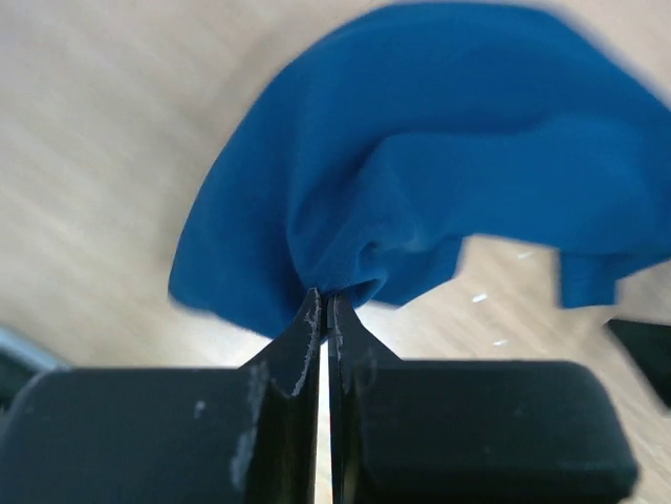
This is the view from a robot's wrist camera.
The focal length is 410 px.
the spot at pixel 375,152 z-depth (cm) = 27.7
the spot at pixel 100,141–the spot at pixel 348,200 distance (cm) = 16.1
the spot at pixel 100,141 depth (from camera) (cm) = 25.5
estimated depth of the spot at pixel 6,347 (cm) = 25.5
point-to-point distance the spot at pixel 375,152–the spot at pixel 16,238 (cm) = 23.2
